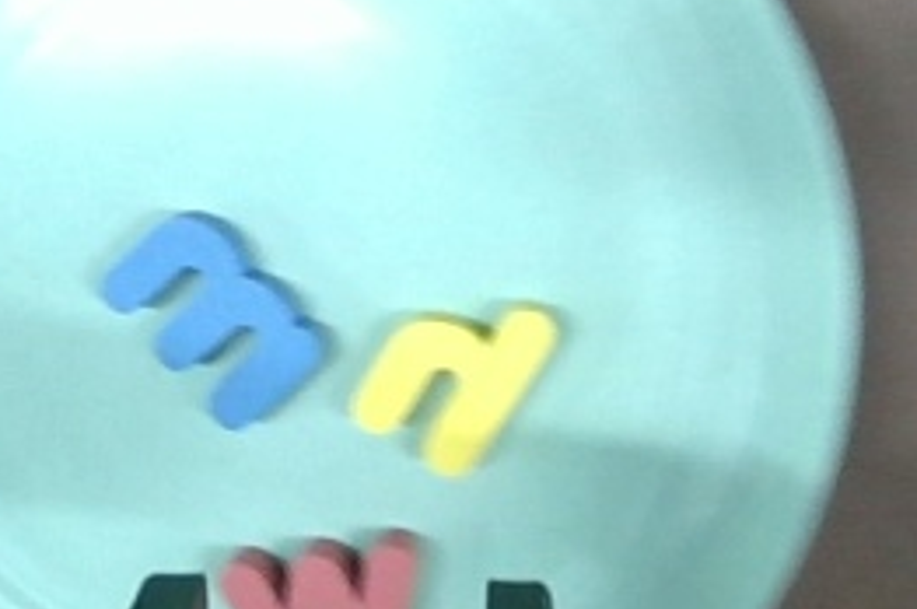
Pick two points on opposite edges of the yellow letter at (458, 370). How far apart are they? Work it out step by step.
True span ≈ 2.5 cm
Endpoints: (392, 329), (516, 407)
Span in the image = √((516 - 392)² + (407 - 329)²) = 146 px
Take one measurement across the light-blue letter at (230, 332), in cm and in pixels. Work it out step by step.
True span ≈ 3.7 cm
Endpoints: (142, 238), (288, 394)
Span in the image = √((288 - 142)² + (394 - 238)²) = 214 px
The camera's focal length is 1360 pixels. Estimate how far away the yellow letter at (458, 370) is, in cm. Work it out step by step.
Depth = focal length × true span / span in the image = 1360 × 2.5 / 146 = 23.3 cm
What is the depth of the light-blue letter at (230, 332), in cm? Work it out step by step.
Depth = focal length × true span / span in the image = 1360 × 3.7 / 214 = 23.5 cm
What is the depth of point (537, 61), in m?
0.23
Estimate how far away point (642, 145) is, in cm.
22.7
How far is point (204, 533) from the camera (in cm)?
25.0
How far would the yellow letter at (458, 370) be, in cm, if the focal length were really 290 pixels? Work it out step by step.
Depth = focal length × true span / span in the image = 290 × 2.5 / 146 = 5.0 cm
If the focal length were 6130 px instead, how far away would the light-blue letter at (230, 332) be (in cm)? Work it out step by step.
Depth = focal length × true span / span in the image = 6130 × 3.7 / 214 = 106.0 cm
